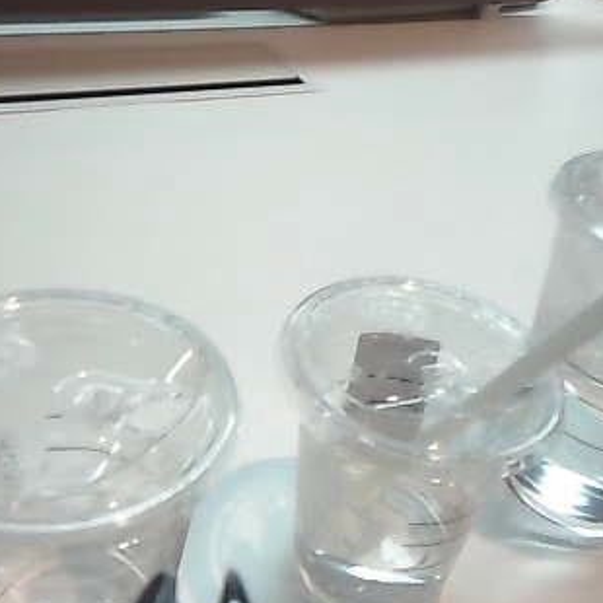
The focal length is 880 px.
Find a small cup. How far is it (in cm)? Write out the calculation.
Position in the image: (388, 354)
Edges: (300, 461), (529, 446)
Size in the image = √((529 − 300)² + (461 − 446)²) = 229 px
Real size ≈ 7.9 cm
Distance = focal length × real size ÷ size in the image = 880 × 7.9 ÷ 229 = 30.4 cm
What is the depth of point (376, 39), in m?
0.93
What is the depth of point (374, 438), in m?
0.27
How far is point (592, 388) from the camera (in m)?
0.34
